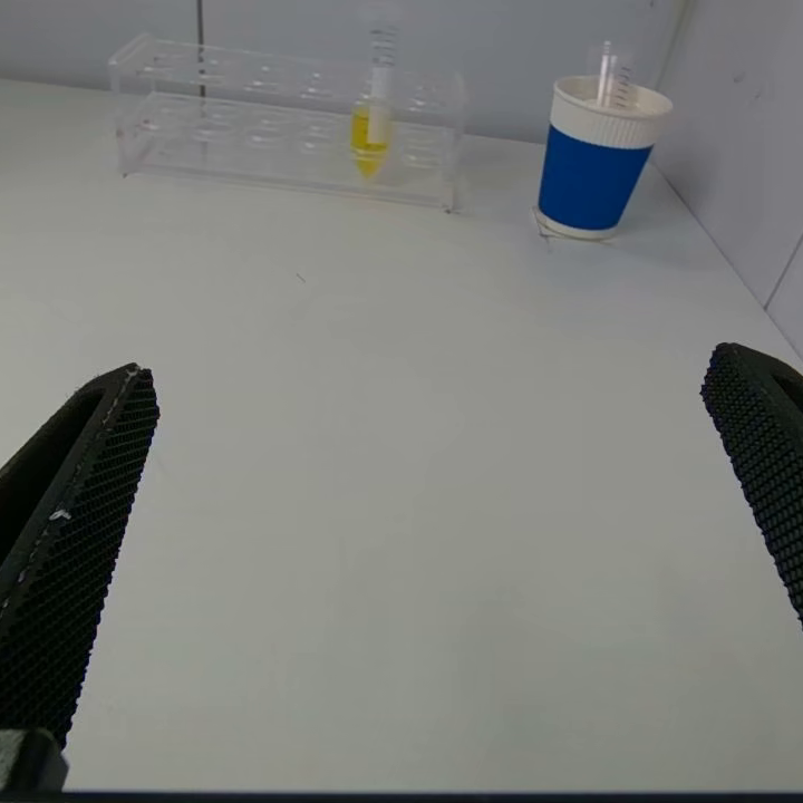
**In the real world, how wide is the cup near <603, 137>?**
6.3 centimetres

